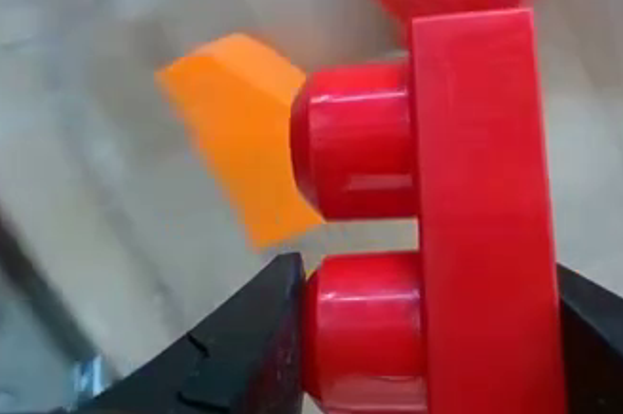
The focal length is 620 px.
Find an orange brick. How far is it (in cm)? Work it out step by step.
Position in the image: (234, 130)
Endpoints: (210, 44), (316, 224)
Size in pixels = √((316 - 210)² + (224 - 44)²) = 209 px
Real size ≈ 6.3 cm
Depth = focal length × real size / size in pixels = 620 × 6.3 / 209 = 18.7 cm
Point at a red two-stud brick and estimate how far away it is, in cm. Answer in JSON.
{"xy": [471, 232], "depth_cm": 8.5}
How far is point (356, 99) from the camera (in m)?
0.092
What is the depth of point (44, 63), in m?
0.228
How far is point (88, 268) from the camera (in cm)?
25.7
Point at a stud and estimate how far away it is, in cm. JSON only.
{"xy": [365, 348], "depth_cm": 8.9}
